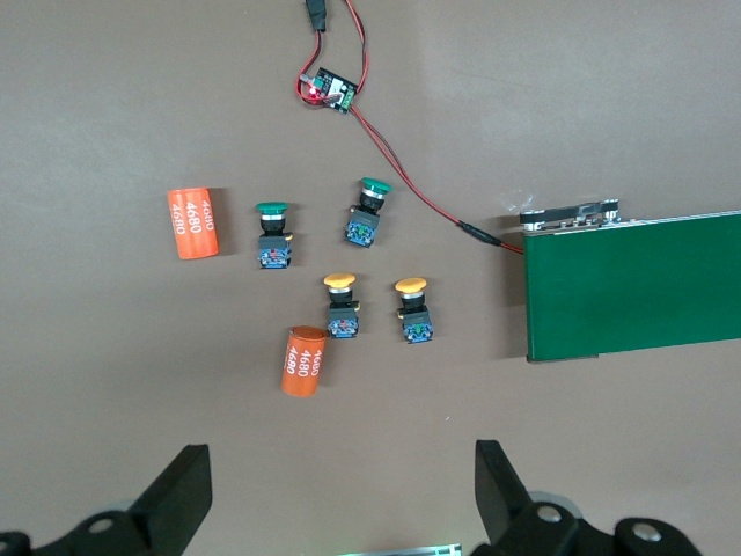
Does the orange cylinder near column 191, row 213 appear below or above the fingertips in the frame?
Above
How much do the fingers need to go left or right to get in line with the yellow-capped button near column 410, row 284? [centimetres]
5.4 centimeters to the right
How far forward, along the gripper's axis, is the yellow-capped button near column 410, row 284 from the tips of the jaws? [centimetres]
39.5 centimeters
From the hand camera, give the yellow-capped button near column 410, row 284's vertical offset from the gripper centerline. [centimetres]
2.6 centimeters up
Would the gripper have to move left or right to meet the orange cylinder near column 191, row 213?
Left
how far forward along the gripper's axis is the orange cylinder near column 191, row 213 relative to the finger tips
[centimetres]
36.2 centimeters
